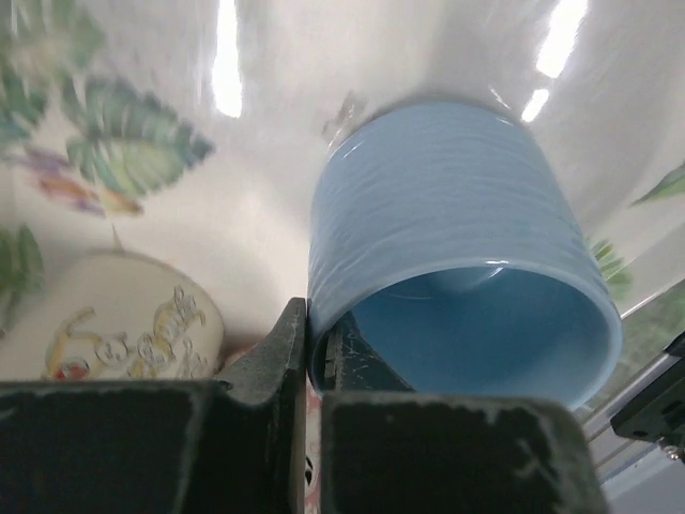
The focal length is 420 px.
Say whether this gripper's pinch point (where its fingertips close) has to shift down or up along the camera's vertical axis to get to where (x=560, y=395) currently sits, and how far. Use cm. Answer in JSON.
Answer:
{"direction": "down", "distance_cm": 2.7}

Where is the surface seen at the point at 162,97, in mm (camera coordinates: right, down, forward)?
(-73, -66, 169)

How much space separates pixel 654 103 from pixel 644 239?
68 millimetres

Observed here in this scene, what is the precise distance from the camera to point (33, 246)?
0.232 m

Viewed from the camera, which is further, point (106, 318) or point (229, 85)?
point (106, 318)

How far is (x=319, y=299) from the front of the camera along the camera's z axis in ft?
0.389

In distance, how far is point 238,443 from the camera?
47mm

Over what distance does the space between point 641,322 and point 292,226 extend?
0.207 metres

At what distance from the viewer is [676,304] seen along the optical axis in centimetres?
22.8

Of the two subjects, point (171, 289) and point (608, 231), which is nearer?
point (608, 231)

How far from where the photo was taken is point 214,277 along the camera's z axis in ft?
0.763

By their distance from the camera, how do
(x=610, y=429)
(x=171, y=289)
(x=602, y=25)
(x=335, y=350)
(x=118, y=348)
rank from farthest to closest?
(x=610, y=429), (x=171, y=289), (x=118, y=348), (x=602, y=25), (x=335, y=350)

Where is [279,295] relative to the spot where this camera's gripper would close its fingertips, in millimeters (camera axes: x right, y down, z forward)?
(-36, 1, 87)

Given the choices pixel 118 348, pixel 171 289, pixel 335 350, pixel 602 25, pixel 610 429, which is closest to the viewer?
pixel 335 350

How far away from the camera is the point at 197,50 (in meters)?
0.156

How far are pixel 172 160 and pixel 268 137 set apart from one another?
0.152ft

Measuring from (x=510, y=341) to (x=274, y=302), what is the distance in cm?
13.0

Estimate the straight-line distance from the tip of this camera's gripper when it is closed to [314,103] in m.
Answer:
0.083

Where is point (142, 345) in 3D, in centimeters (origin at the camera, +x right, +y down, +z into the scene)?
(-9.3, 4.0, 19.6)

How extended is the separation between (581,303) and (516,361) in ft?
0.127

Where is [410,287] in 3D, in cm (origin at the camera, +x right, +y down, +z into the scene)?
(3.2, 1.3, 19.3)

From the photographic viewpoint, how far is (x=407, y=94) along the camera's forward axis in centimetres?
16.0

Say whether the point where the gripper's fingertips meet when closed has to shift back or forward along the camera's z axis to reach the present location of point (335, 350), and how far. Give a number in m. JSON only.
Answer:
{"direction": "back", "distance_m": 0.053}

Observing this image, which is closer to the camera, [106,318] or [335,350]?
[335,350]

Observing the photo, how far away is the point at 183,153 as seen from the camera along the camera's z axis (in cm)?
18.4

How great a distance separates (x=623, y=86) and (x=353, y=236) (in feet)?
0.392

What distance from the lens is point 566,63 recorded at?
150 mm
